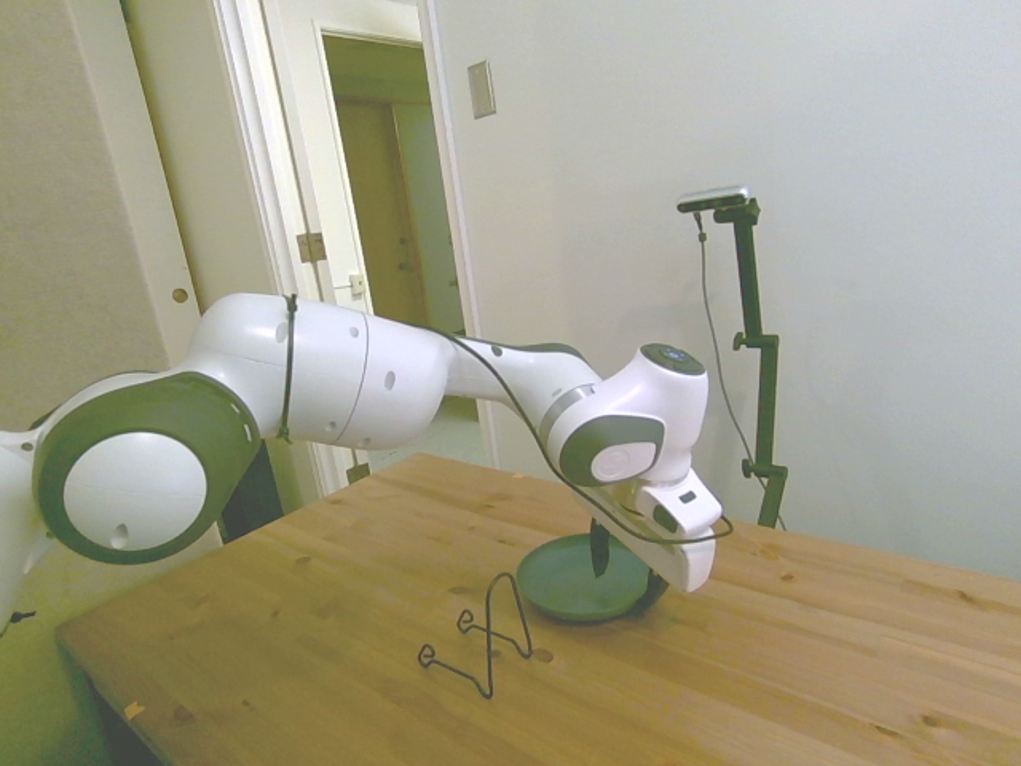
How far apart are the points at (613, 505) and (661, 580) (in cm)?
9.9
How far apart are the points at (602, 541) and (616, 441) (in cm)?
26.3
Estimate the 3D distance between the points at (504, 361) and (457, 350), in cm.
6.9
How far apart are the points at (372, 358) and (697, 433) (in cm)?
35.2
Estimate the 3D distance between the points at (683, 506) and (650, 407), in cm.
12.6
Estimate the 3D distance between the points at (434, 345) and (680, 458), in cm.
29.6
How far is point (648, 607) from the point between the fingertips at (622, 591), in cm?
5.8
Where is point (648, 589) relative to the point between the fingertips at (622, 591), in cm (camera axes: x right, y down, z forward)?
1.9, -2.3, -6.3
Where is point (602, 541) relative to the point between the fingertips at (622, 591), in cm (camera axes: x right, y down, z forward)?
-2.8, -6.5, -0.8
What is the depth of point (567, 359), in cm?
66.3
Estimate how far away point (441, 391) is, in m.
0.499
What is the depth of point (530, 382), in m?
0.655
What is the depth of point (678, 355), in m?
0.624
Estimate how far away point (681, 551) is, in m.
0.653
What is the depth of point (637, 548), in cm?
72.5
